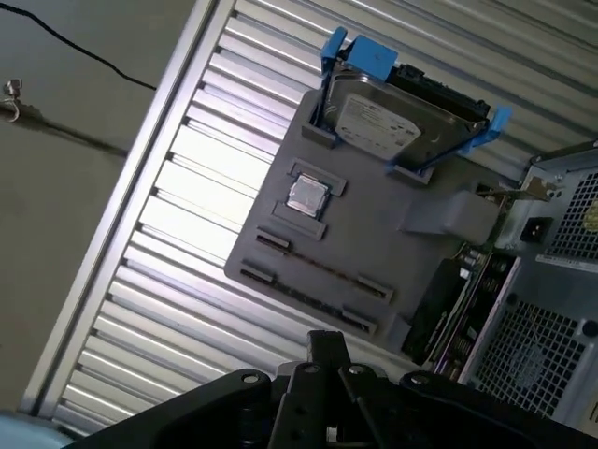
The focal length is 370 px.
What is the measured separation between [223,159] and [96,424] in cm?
30.3

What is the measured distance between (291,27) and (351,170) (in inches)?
6.24

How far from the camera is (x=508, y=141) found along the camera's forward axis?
37.5 centimetres

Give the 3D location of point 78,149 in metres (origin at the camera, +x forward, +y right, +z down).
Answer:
(1.108, -0.669, -0.241)

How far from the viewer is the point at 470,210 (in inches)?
9.16

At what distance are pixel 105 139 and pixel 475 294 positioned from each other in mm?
1120

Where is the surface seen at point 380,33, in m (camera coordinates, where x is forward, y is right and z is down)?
(0.373, 0.082, -0.199)

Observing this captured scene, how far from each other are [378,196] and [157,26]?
1065 millimetres

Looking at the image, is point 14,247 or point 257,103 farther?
point 14,247

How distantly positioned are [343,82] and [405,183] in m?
0.16

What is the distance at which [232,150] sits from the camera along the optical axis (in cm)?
37.4

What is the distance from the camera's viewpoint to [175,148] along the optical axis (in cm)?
37.3

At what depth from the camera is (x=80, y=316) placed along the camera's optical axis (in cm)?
37.6

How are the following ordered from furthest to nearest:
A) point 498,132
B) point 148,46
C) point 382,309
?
point 148,46
point 382,309
point 498,132

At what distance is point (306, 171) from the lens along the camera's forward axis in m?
0.36

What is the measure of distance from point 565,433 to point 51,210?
1.31 metres

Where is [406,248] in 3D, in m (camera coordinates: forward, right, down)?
(0.369, 0.107, 0.019)

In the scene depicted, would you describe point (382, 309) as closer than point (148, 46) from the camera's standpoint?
Yes

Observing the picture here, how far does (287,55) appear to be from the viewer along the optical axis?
37.3 centimetres

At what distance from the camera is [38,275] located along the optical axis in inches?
43.88

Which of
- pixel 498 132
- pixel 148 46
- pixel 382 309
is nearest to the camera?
pixel 498 132

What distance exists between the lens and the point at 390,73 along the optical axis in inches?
8.64

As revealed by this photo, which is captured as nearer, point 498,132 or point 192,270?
point 498,132
